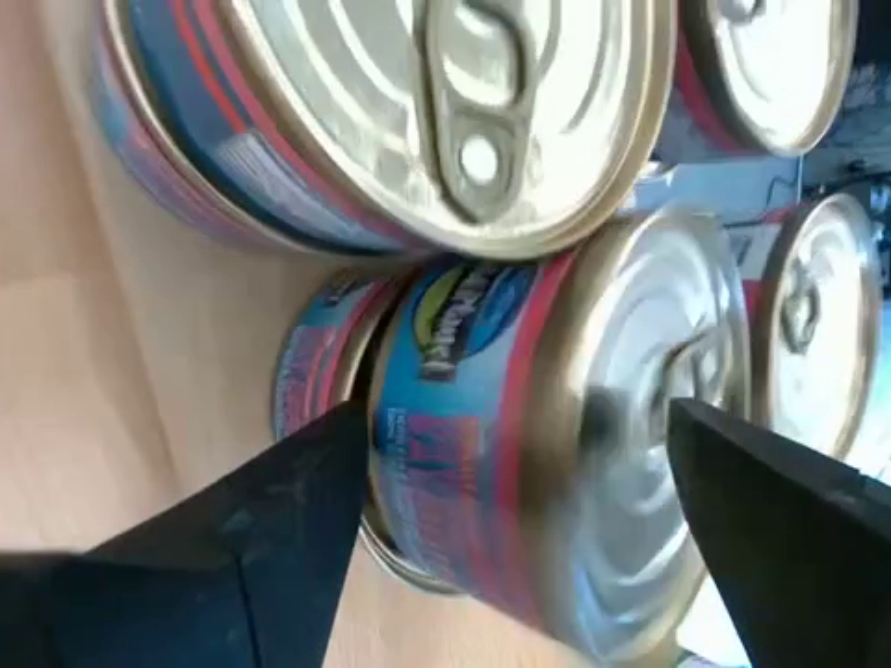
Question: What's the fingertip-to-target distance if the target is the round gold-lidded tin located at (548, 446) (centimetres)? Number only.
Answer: 1.5

